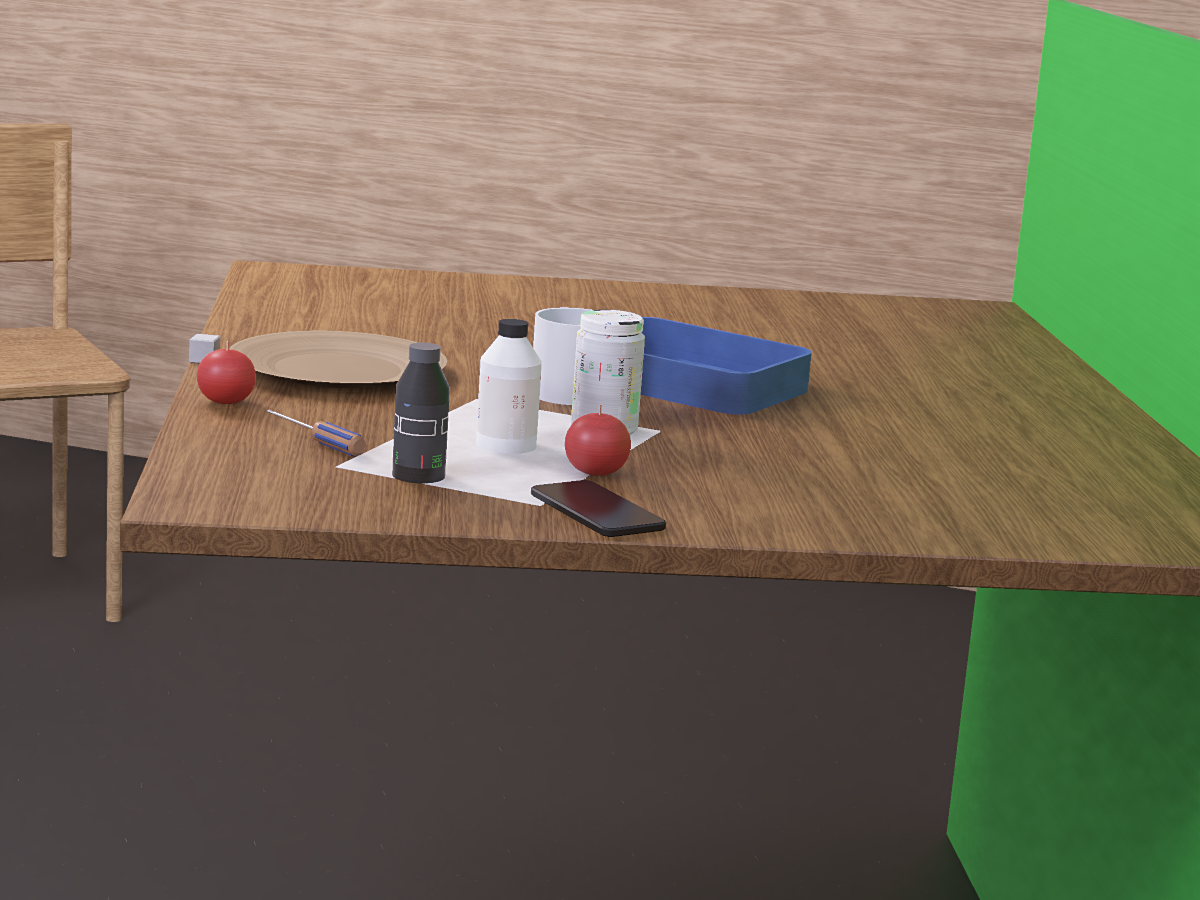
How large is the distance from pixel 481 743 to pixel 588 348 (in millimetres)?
1470

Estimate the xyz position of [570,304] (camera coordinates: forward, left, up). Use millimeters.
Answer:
(2961, 39, 194)

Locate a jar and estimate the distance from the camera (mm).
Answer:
(609, 366), 2299 mm

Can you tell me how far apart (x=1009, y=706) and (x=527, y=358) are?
3.897 ft

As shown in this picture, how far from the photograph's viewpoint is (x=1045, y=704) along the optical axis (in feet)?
9.66

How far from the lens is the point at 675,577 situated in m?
4.51

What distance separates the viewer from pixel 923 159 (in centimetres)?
438.0

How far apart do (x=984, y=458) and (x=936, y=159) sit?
2116 mm

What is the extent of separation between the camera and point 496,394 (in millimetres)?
2229

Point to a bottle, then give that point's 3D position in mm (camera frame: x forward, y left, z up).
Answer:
(421, 418), at (2105, 169, 30)

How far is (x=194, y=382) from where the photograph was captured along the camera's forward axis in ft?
7.97

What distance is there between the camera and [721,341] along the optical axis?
2650 millimetres

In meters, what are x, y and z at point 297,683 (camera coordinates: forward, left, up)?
(3.831, 0.522, -0.403)

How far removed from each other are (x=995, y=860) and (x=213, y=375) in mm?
1434

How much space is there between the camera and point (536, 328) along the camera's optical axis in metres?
2.46

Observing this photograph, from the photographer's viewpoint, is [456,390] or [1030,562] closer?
[1030,562]

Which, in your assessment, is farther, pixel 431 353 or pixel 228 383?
pixel 228 383

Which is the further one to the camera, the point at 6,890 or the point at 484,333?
the point at 6,890

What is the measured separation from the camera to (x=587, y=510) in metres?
2.05
